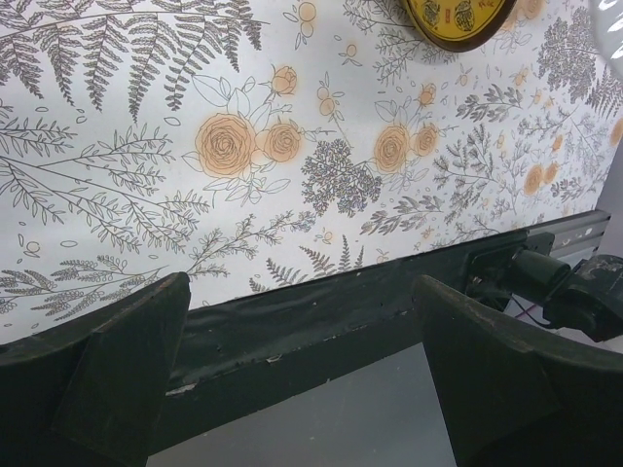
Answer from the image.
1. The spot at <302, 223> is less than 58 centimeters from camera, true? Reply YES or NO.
YES
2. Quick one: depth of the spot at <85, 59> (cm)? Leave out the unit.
18.6
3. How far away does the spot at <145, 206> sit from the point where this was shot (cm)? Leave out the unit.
22.7
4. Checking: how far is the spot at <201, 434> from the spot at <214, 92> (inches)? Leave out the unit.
10.6
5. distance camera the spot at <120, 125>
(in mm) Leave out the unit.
204
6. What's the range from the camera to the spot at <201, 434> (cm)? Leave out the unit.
31.7
